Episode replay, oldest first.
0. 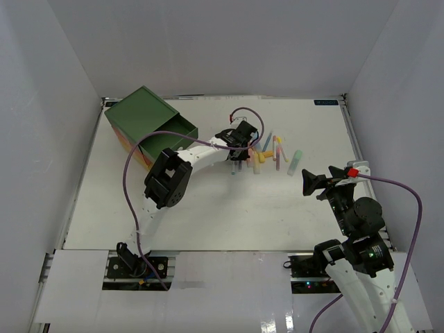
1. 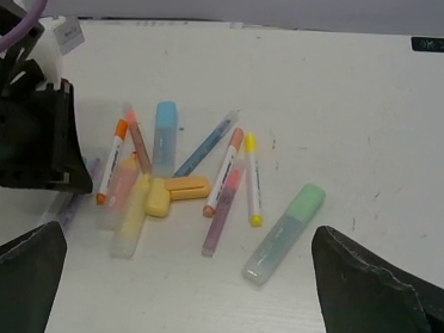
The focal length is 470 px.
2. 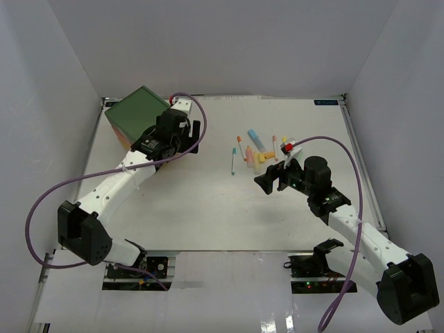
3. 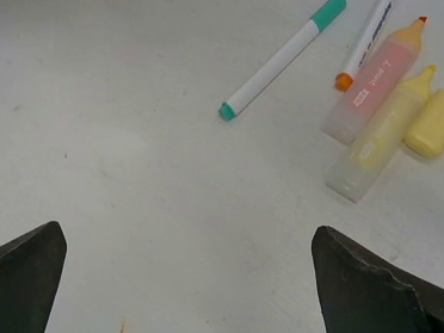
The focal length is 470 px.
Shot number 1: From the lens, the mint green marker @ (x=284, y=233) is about 44.0 centimeters away.
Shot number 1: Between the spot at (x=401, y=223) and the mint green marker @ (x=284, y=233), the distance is 11.4 centimeters.
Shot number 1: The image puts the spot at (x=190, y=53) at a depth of 66.2 centimeters.
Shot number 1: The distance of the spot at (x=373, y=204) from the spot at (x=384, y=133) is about 10.4 centimeters.
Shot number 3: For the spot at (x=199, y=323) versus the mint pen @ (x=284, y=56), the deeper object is the mint pen @ (x=284, y=56).
